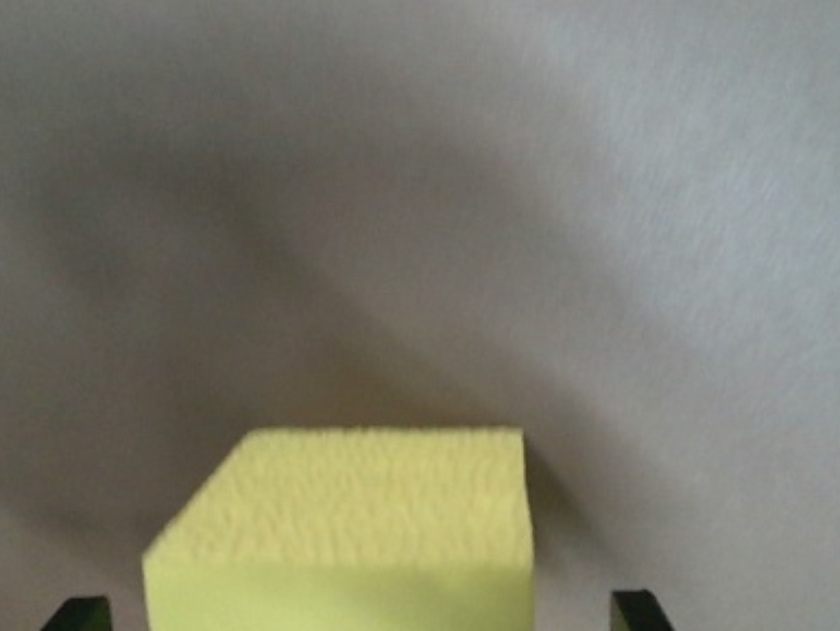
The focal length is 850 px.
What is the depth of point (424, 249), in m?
0.170
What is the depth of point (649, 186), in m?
0.164
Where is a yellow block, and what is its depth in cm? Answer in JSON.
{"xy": [339, 588], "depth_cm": 12.1}
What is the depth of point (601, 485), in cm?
17.5
